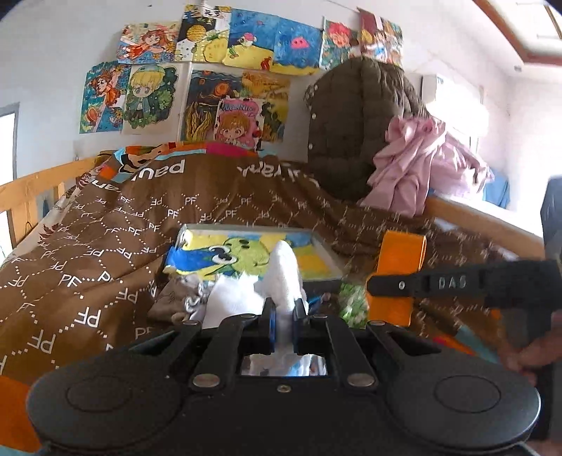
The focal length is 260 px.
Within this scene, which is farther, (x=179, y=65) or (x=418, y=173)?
(x=179, y=65)

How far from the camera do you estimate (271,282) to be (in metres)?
0.144

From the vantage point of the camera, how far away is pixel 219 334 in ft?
0.280

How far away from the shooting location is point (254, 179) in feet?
2.790

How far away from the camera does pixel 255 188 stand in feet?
2.724

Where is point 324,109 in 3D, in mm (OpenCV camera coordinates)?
(172, -572, 1022)

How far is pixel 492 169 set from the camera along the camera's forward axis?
6.596 feet

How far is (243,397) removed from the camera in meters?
0.054

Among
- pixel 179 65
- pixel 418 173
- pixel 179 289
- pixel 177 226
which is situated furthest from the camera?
pixel 179 65

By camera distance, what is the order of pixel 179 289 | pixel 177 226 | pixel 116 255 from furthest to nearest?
pixel 177 226
pixel 116 255
pixel 179 289

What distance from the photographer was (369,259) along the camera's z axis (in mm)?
627

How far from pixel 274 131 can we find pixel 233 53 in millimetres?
491

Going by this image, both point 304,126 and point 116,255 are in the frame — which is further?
point 304,126

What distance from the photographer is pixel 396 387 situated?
0.054 metres

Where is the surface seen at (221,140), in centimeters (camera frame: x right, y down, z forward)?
(-31.5, -50.9, 121.9)

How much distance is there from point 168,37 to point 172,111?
16.60 inches

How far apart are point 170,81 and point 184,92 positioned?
0.323ft

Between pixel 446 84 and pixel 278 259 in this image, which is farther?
pixel 446 84

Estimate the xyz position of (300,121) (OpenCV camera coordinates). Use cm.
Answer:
(8.7, -65.3, 131.9)

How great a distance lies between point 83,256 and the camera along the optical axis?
13.49 inches

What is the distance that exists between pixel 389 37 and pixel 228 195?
1.565 m

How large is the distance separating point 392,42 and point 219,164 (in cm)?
147.7

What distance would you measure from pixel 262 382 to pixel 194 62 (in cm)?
140.7
